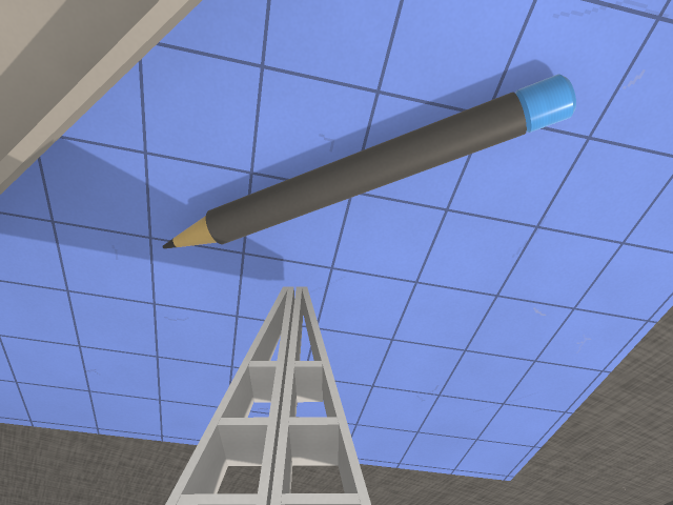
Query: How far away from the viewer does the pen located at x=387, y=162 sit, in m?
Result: 0.098
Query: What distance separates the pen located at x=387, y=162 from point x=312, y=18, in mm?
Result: 33
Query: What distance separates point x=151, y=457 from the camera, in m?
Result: 0.196
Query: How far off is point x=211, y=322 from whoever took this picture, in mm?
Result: 142
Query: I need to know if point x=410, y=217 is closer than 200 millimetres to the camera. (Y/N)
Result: Y
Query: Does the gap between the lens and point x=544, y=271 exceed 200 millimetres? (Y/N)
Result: N
